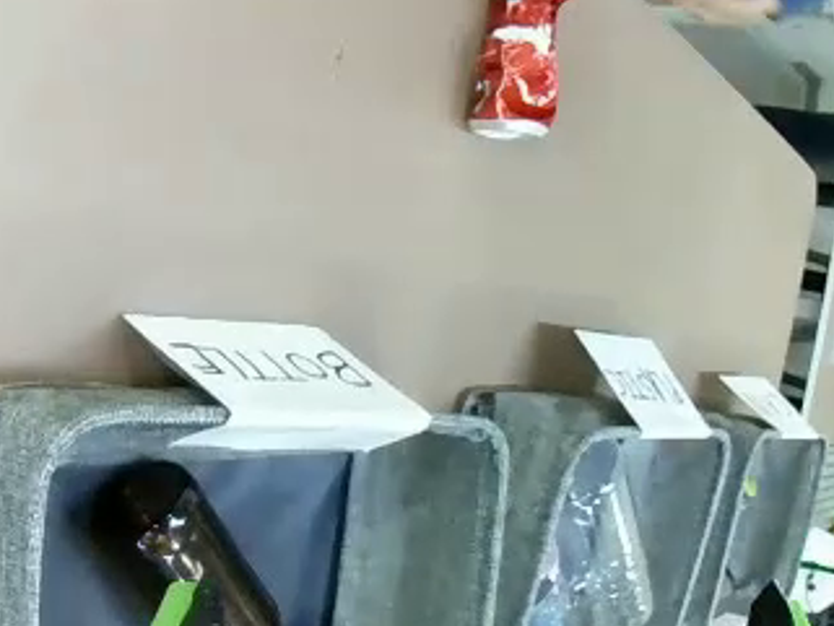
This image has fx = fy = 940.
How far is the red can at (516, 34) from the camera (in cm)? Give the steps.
True size ≈ 4.6 cm
Edges: (485, 30), (557, 41)
Apparent size = √((557 - 485)² + (41 - 30)²) = 73 px
Depth = focal length × true size / apparent size = 940 × 4.6 / 73 = 59.2 cm
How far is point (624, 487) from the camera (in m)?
0.83
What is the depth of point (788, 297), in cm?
115.0
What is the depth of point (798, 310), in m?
2.04
